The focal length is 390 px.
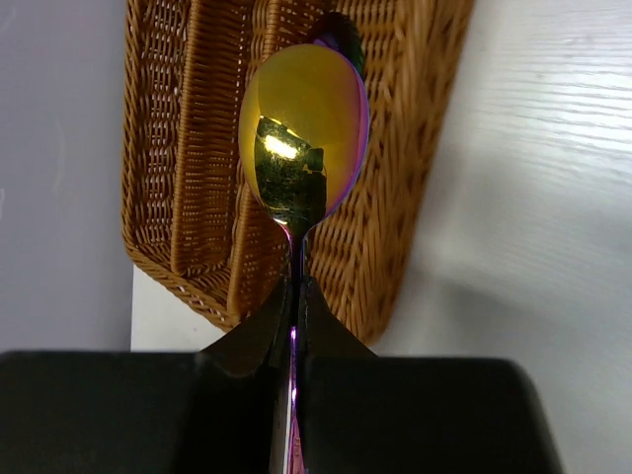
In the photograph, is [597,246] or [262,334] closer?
[262,334]

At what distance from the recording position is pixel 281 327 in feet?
0.31

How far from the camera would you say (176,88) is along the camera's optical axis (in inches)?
14.81

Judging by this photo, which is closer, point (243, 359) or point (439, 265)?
point (243, 359)

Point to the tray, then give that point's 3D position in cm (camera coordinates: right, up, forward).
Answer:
(168, 148), at (-15.0, 9.6, 39.0)

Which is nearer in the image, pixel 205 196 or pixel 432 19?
pixel 432 19

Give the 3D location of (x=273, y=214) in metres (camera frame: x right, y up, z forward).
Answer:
(-0.014, 0.009, 0.121)

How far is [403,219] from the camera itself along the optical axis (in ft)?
0.74

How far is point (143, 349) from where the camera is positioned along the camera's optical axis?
0.54 meters

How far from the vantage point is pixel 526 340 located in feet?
0.69

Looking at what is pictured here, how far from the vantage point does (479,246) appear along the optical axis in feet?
0.73

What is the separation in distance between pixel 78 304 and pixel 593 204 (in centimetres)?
59.5

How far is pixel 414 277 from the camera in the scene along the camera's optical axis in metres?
0.25

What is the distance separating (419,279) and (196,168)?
0.651ft

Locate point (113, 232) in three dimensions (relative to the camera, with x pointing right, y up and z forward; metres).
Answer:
(-0.283, 0.015, 0.535)

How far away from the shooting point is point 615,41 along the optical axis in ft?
0.57

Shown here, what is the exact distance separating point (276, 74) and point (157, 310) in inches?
17.62

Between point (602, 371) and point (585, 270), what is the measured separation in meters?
0.05
